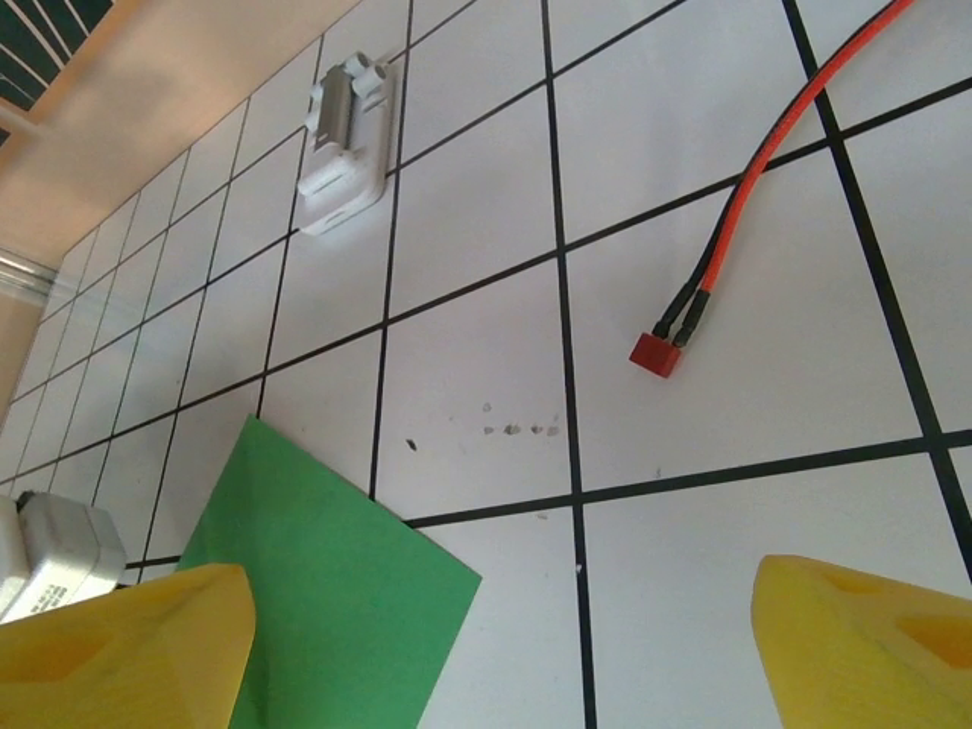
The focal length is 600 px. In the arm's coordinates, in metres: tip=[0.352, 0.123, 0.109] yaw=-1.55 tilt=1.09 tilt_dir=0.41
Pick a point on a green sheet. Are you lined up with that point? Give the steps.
Green sheet: at (362, 603)
Where the gripper would land if lowered vertically: (713, 634)
Gap right in the image ≈ -0.139 m
Gap up in the image ≈ 0.020 m
Image right, in the arm's axes = (cos(yaw), sin(yaw)) = (cos(-1.55), sin(-1.55)) = (0.021, -1.000)
Image up, in the arm's axes = (-sin(yaw), cos(yaw)) = (1.000, 0.021)
Move = gap right * image right + gap up * image up = -0.139 * (0.021, -1.000) + 0.020 * (1.000, 0.021) = (0.017, 0.139) m
Target = tip + move = (0.352, 0.123) + (0.017, 0.139) = (0.369, 0.262) m
Length of the move = sqrt(0.017^2 + 0.139^2) = 0.140 m
Lined up (within 0.02 m)? 0.140 >= 0.02, so no
